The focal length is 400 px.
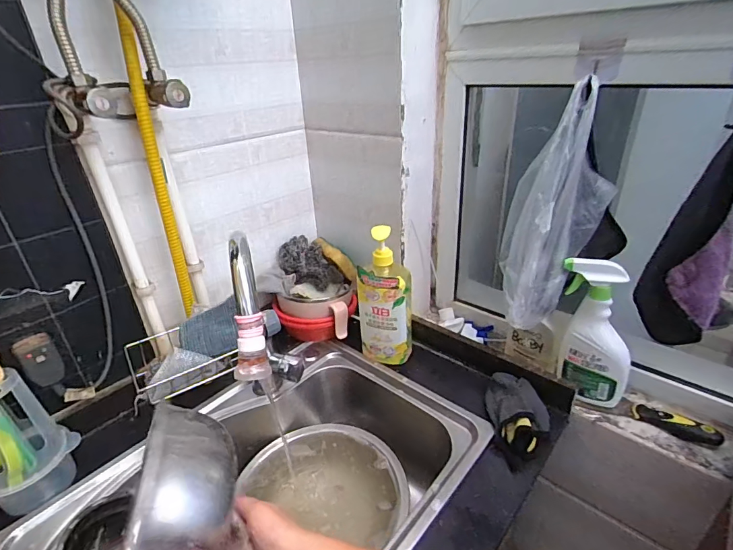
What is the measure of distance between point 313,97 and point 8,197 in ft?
1.676

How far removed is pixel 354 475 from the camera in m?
0.686

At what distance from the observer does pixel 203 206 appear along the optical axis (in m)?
0.715

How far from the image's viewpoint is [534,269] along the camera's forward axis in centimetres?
61.6

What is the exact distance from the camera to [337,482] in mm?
675

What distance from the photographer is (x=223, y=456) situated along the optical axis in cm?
40.4

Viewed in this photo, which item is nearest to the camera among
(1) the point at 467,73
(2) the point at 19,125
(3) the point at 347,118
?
(2) the point at 19,125

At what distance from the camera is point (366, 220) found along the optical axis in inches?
32.37

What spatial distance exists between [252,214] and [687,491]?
850 millimetres

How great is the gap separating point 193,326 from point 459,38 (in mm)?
632

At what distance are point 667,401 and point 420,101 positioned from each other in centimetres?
64.5

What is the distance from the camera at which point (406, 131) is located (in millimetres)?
693

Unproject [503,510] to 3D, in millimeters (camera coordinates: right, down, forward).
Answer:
(180, 308, 527)

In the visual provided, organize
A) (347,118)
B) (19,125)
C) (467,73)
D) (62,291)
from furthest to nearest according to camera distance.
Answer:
(347,118), (467,73), (62,291), (19,125)

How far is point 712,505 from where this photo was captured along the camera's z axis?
56.7cm

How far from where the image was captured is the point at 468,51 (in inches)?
26.25

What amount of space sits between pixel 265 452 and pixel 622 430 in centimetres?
59.4

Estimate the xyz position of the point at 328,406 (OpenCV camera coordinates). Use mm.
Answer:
(-74, 256, 787)

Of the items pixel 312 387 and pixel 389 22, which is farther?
pixel 312 387

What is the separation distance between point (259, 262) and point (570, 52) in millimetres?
652

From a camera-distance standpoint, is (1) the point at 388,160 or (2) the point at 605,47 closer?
(2) the point at 605,47

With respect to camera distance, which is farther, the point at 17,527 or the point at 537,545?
the point at 537,545

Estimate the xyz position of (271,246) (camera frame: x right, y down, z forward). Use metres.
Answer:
(-0.204, -0.062, 0.867)
